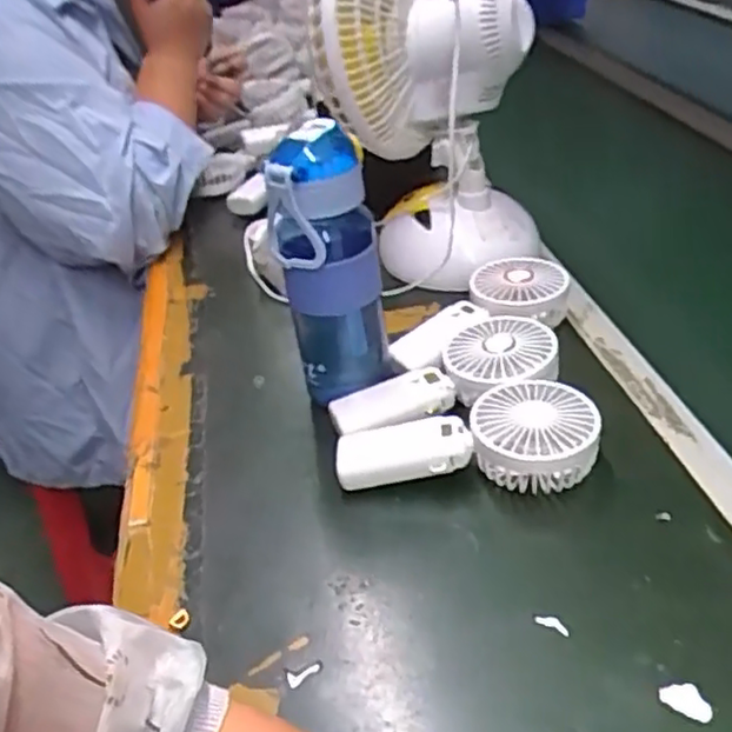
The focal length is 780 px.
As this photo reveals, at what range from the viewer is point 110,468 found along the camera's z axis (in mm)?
1069

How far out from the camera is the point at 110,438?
41.12 inches

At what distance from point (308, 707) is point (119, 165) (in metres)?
0.649

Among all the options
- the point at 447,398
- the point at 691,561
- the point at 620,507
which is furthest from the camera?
the point at 447,398

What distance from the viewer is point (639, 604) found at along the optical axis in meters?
0.456

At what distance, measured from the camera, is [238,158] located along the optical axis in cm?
108.0

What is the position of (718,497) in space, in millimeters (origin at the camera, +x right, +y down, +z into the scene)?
(233, 87, 518)

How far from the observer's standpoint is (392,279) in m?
0.800

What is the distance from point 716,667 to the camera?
0.418 metres

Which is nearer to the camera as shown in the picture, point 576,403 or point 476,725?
point 476,725

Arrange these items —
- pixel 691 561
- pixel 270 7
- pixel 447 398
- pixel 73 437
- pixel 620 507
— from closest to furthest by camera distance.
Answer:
1. pixel 691 561
2. pixel 620 507
3. pixel 447 398
4. pixel 73 437
5. pixel 270 7

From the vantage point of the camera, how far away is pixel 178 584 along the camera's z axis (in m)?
0.516

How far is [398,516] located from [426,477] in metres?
0.034

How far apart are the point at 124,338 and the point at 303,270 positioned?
504 mm

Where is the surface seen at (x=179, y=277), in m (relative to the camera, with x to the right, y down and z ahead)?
(-0.208, -0.099, 0.872)

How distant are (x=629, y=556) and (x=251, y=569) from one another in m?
0.243

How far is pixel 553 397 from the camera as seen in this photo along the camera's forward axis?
0.564m

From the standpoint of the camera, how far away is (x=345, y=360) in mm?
655

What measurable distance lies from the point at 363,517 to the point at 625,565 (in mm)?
178

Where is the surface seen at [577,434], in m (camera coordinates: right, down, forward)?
(0.142, 0.046, 0.527)

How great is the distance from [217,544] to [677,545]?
30.3 cm

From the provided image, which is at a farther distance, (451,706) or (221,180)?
(221,180)

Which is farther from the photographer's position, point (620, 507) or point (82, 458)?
point (82, 458)
